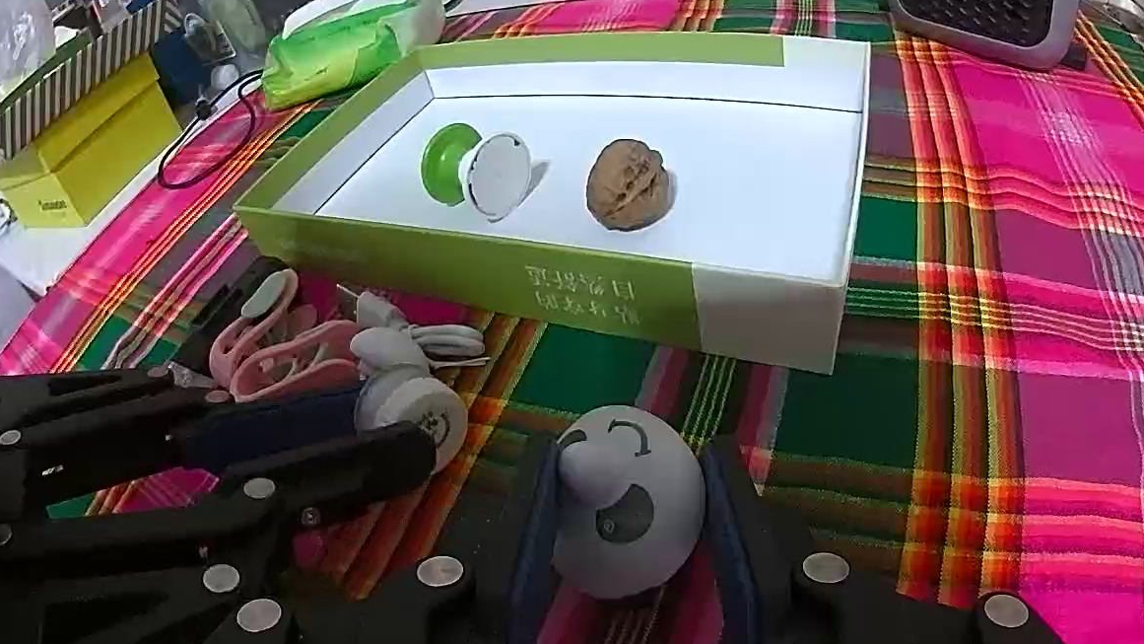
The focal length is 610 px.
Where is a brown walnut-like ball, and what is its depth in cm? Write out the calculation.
Location: (630, 180)
Edges: (629, 139), (629, 230)
Size in pixels = 230 - 139 = 91 px
True size ≈ 3.1 cm
Depth = focal length × true size / size in pixels = 610 × 3.1 / 91 = 20.8 cm
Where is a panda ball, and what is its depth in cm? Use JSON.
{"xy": [630, 501], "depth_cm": 11.3}
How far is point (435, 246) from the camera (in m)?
0.18
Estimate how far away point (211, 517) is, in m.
0.09
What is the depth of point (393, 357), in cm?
16.7
